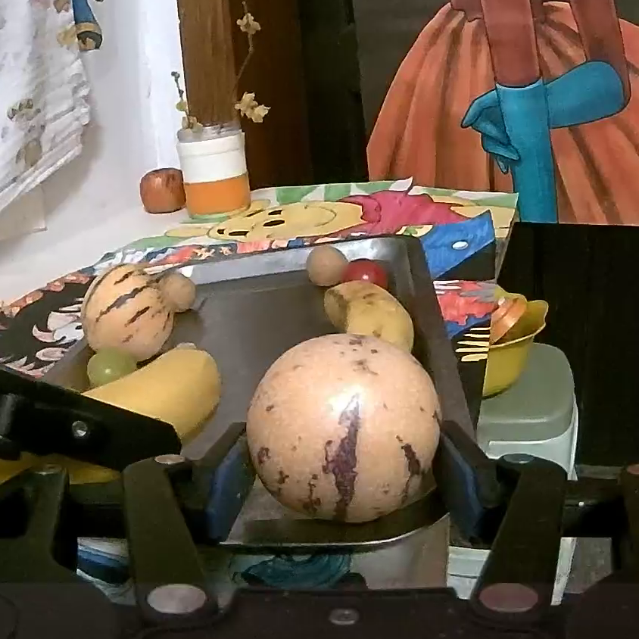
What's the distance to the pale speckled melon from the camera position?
4.6 in
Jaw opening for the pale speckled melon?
1.8 in
